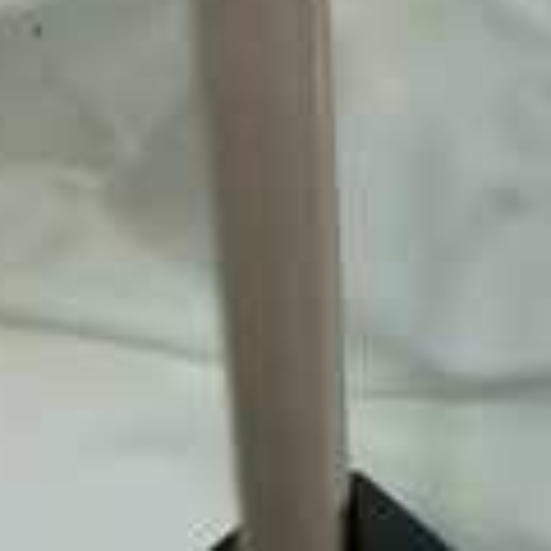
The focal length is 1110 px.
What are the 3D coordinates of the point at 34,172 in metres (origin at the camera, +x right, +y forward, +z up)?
(-0.062, 0.289, 0.027)

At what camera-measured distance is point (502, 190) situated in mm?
313

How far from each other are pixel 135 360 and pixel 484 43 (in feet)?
0.437

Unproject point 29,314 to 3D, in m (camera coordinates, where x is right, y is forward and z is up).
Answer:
(-0.063, 0.286, -0.010)

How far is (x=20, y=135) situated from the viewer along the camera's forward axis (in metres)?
0.289

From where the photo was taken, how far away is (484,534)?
12.04 inches

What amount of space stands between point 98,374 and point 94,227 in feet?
0.126

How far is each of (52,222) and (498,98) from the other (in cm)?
12.9

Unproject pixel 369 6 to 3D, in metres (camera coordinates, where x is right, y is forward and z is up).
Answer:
(0.026, 0.310, 0.074)

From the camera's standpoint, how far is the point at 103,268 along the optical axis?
0.291 metres

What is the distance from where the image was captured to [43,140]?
29.0cm

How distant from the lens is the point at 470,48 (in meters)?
0.316

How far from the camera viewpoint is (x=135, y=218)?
294 millimetres

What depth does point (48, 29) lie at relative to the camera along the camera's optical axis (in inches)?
11.33

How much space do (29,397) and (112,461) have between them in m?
0.027

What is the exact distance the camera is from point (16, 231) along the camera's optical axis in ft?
0.941

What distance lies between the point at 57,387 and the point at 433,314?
4.08 inches

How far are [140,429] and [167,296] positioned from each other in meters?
0.036
